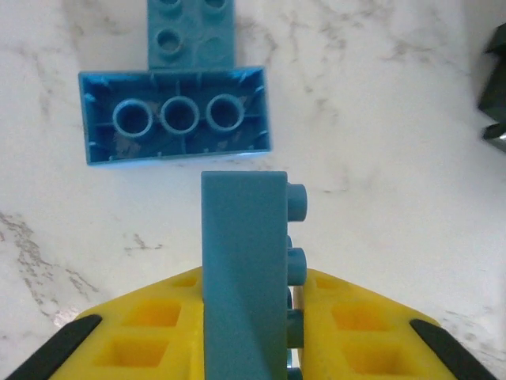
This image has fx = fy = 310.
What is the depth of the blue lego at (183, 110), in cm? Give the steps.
Actual size: about 6.3 cm
Edges: (83, 118), (266, 105)
Apparent size = sqrt((266 - 83)^2 + (118 - 105)^2) = 183 px
Distance = focal length * actual size / apparent size = 310 * 6.3 / 183 = 10.7 cm
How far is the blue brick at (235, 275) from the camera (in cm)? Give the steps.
Actual size: about 2.0 cm
Edges: (202, 275), (287, 275)
Apparent size = 287 - 202 = 85 px
Distance = focal length * actual size / apparent size = 310 * 2.0 / 85 = 7.3 cm
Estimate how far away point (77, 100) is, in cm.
12.4
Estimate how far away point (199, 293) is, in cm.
7.4
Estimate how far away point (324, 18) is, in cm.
14.0
